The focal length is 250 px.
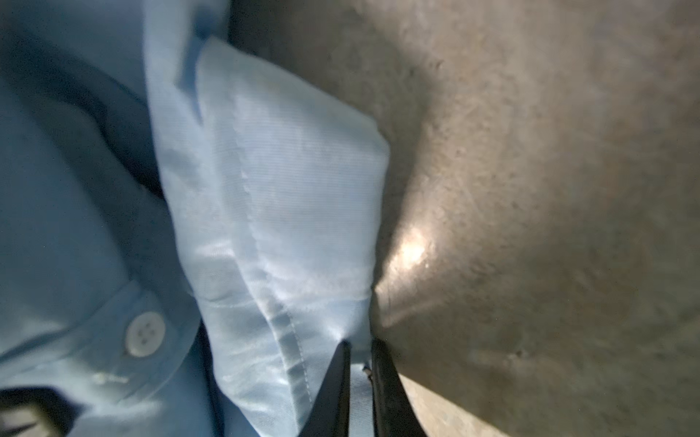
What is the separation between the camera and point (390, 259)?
7.7 centimetres

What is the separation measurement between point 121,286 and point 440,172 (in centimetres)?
9.6

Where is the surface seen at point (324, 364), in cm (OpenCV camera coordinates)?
(-1.4, 5.6, 9.8)

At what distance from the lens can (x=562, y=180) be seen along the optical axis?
0.047m

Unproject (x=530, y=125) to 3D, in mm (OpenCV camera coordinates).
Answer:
(33, -16, 47)

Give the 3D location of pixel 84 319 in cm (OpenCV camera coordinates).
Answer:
(-7.2, 2.6, 6.4)

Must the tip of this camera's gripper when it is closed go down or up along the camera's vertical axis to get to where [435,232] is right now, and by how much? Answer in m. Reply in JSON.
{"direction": "up", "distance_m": 0.046}

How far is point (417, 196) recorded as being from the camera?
2.55 inches

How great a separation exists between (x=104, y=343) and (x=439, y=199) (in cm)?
9.8

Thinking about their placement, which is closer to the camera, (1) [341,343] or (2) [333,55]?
(2) [333,55]

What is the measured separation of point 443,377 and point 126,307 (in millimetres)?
101

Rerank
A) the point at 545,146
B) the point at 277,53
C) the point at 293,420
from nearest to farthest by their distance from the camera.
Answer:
1. the point at 545,146
2. the point at 277,53
3. the point at 293,420

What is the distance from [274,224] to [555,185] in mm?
66

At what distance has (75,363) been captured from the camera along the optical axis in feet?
0.207

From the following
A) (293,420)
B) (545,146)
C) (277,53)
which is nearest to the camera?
(545,146)

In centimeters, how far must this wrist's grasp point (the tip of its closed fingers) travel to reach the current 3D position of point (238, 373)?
5.3

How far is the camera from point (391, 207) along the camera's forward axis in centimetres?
7.0

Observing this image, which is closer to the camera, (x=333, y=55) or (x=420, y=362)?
(x=333, y=55)

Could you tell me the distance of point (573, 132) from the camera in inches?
1.75

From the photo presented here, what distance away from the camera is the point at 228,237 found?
0.076 m

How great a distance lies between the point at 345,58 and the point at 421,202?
3.9 cm

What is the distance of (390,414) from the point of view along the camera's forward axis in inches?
2.42

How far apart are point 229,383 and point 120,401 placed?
0.134 ft

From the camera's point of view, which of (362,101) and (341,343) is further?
(341,343)

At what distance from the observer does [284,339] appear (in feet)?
0.304

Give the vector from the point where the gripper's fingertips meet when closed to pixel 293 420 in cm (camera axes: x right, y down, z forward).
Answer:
(-2.9, 3.8, 1.9)

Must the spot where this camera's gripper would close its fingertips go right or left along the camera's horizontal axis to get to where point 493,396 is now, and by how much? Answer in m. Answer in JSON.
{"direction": "right", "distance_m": 0.041}
